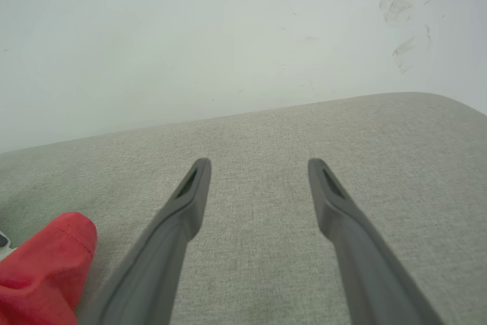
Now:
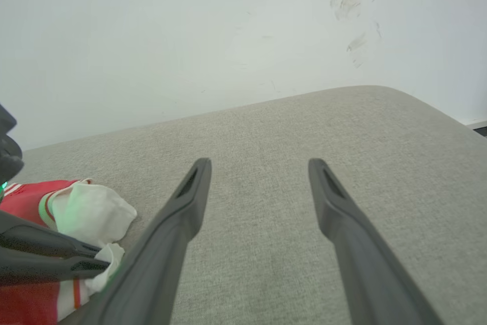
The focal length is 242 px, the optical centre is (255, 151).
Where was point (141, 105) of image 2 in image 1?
[180, 102]
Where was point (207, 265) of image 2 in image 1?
[265, 273]
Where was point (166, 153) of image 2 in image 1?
[212, 152]
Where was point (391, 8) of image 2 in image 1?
[444, 12]
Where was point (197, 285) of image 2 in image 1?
[256, 294]
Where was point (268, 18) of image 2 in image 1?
[314, 19]
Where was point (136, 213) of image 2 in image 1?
hidden
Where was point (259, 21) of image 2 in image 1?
[304, 22]
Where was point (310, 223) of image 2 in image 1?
hidden
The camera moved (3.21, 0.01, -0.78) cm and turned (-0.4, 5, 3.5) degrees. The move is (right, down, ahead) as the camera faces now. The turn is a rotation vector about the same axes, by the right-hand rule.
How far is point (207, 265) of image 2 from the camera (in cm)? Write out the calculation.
Same point in image 1: (265, 273)
Lens distortion: small
With the camera's turn undone = (265, 273) rotated by (0.4, -5, -3.5) degrees = (251, 271)
Disparity in x = 251 - 207 = 44 px
Pixels from centre = 251 - 255 = -4 px
Depth = (focal length × move right - pixels from centre × move ahead) / disparity = (242 × 3.21 - (-4) × (-0.78)) / 44 = (776.82 - 3.12) / 44 = 773.7 / 44 = 17.6 cm
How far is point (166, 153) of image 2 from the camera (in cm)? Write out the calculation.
Same point in image 1: (212, 152)
Lens distortion: small
With the camera's turn undone = (212, 152) rotated by (0.4, -5, -3.5) degrees = (190, 154)
Disparity in x = 190 - 166 = 24 px
Pixels from centre = 190 - 255 = -65 px
Depth = (focal length × move right - pixels from centre × move ahead) / disparity = (242 × 3.21 - (-65) × (-0.78)) / 24 = (776.82 - 50.7) / 24 = 726.12 / 24 = 30.3 cm
